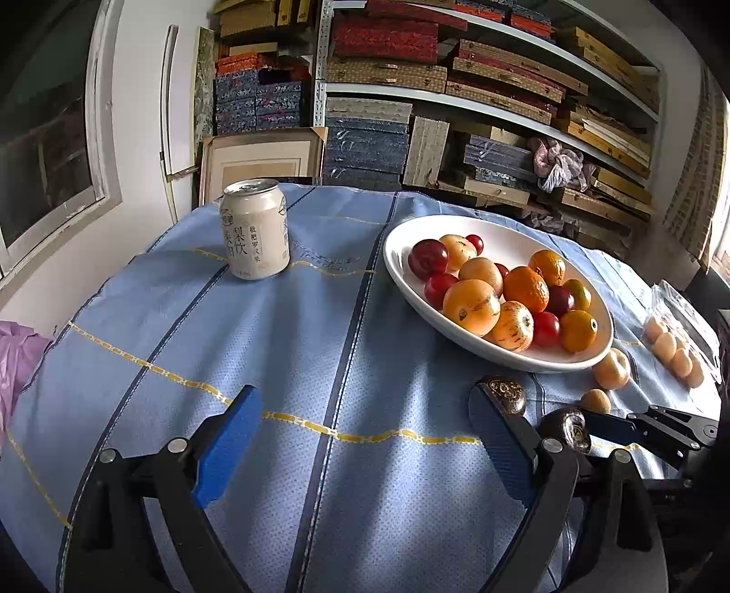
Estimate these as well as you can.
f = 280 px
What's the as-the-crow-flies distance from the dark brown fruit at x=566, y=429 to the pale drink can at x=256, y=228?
28.7 cm
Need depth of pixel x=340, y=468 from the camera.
13.4 cm
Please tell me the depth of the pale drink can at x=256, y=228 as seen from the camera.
22.7 cm
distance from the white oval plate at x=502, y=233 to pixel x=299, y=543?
39.6 cm
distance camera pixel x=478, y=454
14.6 cm
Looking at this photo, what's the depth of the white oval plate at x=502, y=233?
34.4 cm
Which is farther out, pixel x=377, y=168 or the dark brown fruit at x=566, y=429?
pixel x=377, y=168
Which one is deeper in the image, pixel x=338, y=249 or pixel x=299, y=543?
pixel x=338, y=249
